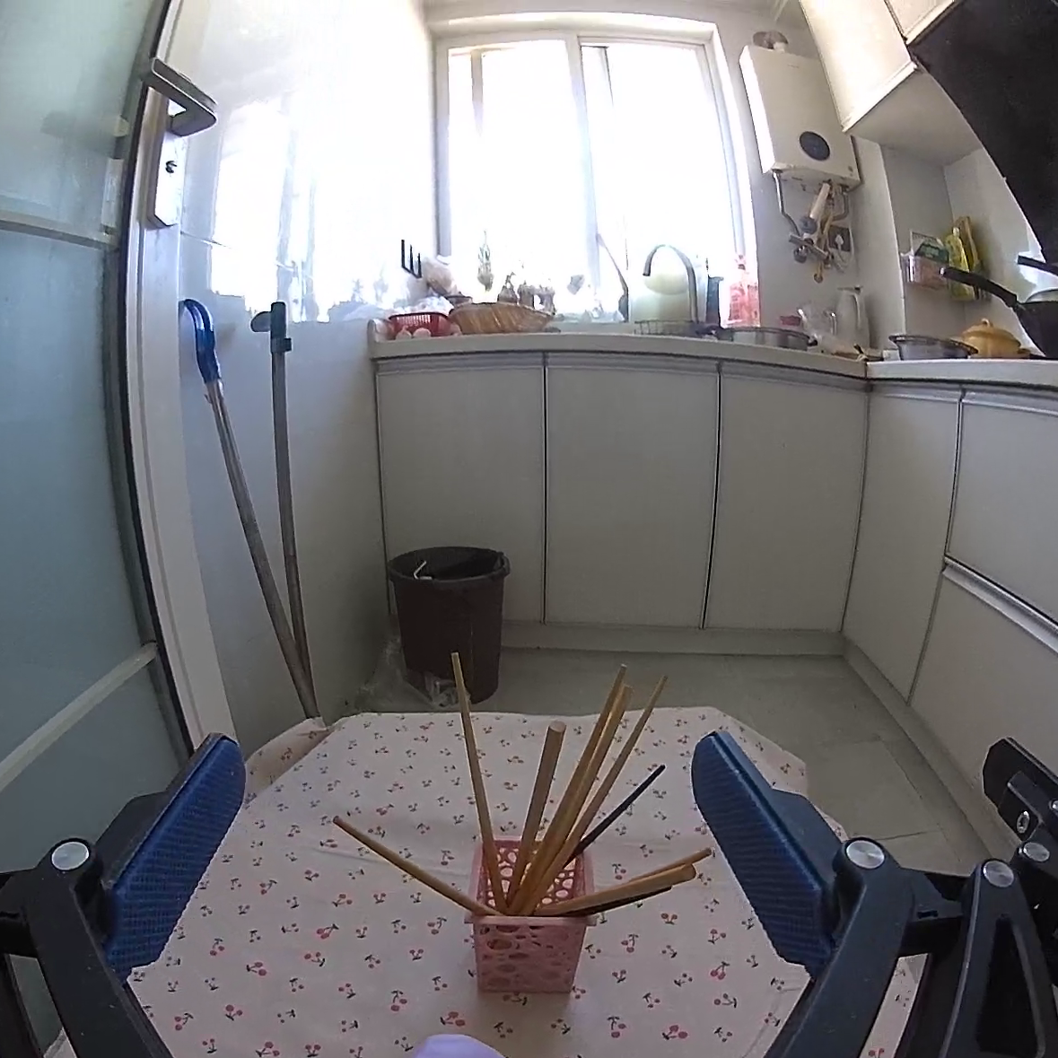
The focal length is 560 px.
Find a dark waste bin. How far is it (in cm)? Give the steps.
Location: (449, 589)
Edge pixels: (397, 616), (501, 627)
Span in pixels = √((501 − 397)² + (627 − 616)²) = 105 px
Real span ≈ 21.8 cm
Depth = focal length × real span / span in pixels = 560 × 21.8 / 105 = 116.3 cm
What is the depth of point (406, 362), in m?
1.222
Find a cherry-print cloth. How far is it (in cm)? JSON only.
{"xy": [309, 966], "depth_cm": 33.2}
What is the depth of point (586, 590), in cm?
132.4
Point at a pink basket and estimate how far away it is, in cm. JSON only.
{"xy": [523, 954], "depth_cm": 29.4}
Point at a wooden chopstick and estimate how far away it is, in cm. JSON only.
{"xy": [424, 877], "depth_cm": 25.7}
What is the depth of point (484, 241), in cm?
165.6
